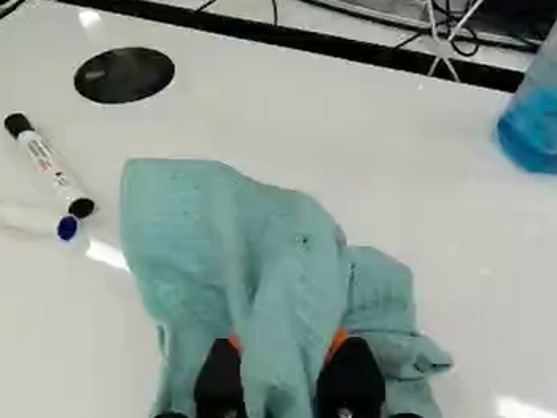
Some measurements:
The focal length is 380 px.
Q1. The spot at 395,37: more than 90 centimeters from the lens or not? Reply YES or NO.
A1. NO

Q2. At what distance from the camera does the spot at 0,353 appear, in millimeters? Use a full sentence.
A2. The distance between the lens and the spot at 0,353 is 197 millimeters.

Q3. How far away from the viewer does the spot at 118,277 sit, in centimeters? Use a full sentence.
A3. In camera coordinates, the spot at 118,277 has a depth of 22.8 centimeters.

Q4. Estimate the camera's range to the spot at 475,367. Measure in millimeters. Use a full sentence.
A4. The spot at 475,367 is at a depth of 189 millimeters.

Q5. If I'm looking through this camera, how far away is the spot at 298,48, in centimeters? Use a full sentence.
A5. The distance from the camera to the spot at 298,48 is 41.7 centimeters.

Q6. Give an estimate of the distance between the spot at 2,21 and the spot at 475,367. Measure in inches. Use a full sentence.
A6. In the real scene, the spot at 2,21 and the spot at 475,367 are separated by 21.9 inches, point to point.

